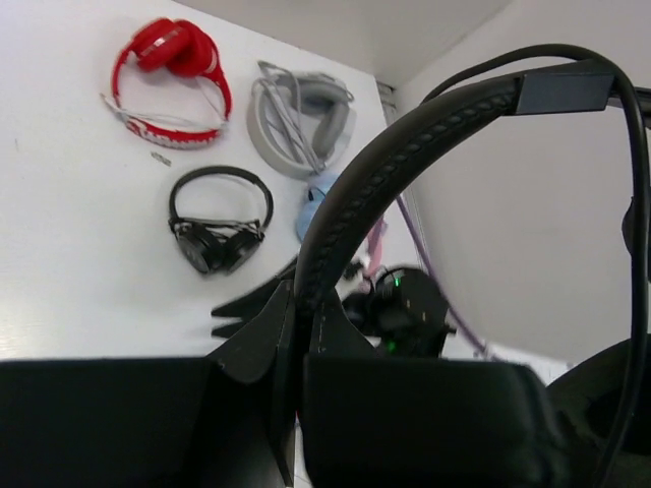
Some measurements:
The point at (x=570, y=200) sits 75 centimetres from the camera.
Straight-line distance, the point at (x=351, y=81) to the point at (x=157, y=265): 64 centimetres.
From where the picture was taken, the point at (x=628, y=23) is about 68 centimetres away.
From the viewpoint of this photo, the point at (x=351, y=81) is 94 centimetres away.
Looking through the camera, the point at (x=157, y=265) is about 55 centimetres away.
